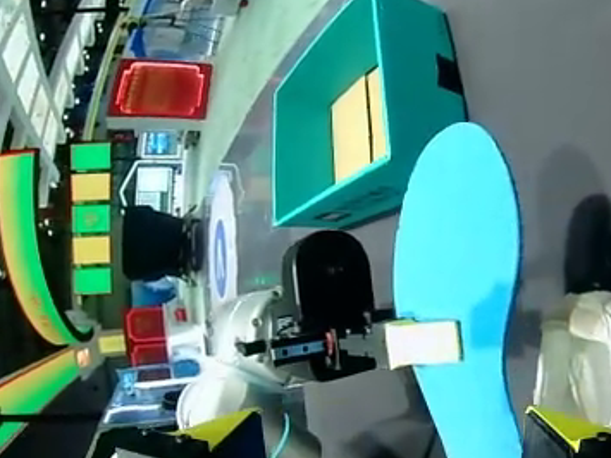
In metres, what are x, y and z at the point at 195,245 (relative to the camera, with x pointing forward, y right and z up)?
(7.274, -2.272, -0.271)

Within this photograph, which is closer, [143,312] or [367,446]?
[367,446]

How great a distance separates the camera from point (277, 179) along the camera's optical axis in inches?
28.33

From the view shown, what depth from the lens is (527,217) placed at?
1.163 ft

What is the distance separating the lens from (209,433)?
3.25 inches

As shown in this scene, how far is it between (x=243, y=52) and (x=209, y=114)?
2.300 metres

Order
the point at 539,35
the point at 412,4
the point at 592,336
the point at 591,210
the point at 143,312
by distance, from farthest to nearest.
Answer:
the point at 143,312, the point at 412,4, the point at 539,35, the point at 591,210, the point at 592,336

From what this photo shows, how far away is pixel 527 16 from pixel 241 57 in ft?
18.561

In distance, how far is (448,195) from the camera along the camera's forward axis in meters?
0.193

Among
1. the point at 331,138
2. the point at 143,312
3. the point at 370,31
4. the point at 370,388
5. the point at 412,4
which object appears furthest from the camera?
the point at 143,312

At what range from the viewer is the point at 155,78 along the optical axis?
686.1 centimetres

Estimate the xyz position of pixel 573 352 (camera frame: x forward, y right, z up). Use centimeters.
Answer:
(22.2, 21.2, -9.5)

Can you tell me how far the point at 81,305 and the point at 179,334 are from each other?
8.121ft

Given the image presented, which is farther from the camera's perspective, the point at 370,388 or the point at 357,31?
the point at 370,388

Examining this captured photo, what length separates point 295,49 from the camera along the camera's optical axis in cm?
328.7

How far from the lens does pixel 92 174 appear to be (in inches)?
271.40

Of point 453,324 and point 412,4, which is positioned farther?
point 412,4

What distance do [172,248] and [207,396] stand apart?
7009 mm

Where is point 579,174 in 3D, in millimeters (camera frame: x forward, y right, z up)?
(295, 272, 67)

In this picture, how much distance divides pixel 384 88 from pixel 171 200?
7904mm

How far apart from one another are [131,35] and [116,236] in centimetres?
434.9

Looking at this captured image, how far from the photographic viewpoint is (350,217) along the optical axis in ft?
2.112

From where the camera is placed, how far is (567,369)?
0.748ft
